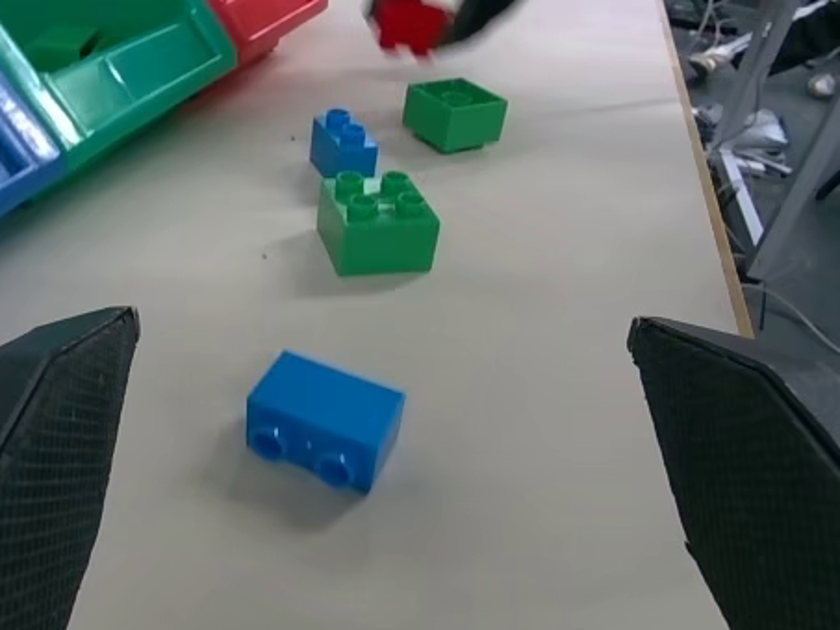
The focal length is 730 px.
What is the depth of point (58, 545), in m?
0.073
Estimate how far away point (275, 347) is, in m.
0.203
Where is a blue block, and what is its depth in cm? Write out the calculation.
Position in the image: (325, 419)
Endpoints: (248, 396), (390, 448)
Size in pixels = √((390 - 248)² + (448 - 396)²) = 151 px
Physical size ≈ 3.3 cm
Distance = focal length · physical size / size in pixels = 730 · 3.3 / 151 = 16.0 cm
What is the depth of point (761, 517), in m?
0.071
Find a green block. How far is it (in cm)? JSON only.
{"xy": [379, 228], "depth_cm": 22.9}
